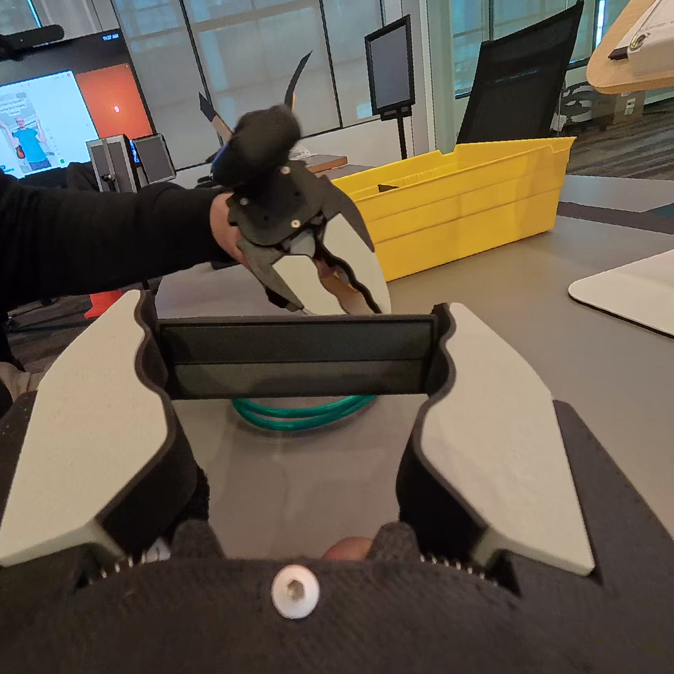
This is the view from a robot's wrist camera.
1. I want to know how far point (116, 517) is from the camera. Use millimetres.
59 millimetres.
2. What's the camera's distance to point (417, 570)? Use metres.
0.054 metres.
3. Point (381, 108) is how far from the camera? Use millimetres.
1779 millimetres.
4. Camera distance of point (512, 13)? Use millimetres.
4880 millimetres.
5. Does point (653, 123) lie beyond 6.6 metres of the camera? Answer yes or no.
No.
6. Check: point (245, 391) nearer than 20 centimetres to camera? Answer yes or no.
Yes.
